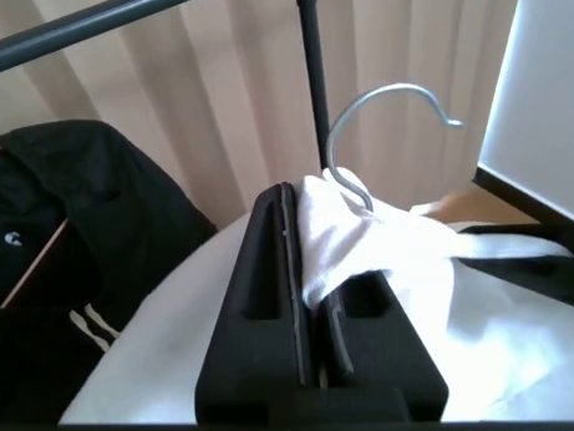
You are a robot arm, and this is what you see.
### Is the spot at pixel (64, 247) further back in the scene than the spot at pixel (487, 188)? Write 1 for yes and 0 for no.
0

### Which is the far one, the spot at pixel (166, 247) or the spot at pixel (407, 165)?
the spot at pixel (407, 165)

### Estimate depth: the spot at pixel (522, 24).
~1.27 m

